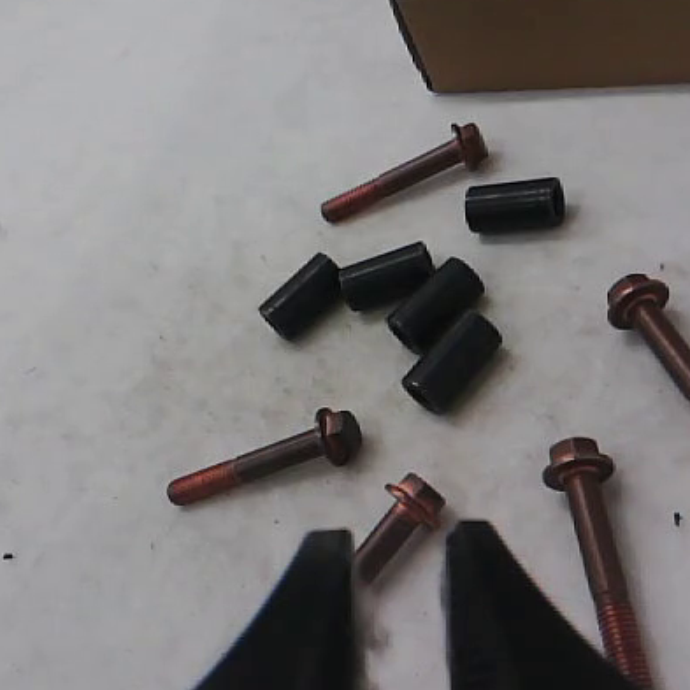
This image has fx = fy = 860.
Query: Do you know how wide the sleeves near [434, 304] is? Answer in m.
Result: 0.016 m
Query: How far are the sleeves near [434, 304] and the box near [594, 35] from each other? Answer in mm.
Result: 123 mm
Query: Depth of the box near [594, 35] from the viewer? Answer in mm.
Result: 322 mm
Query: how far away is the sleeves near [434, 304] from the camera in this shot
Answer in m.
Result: 0.292 m
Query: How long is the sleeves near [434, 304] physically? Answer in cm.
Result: 3.5 cm
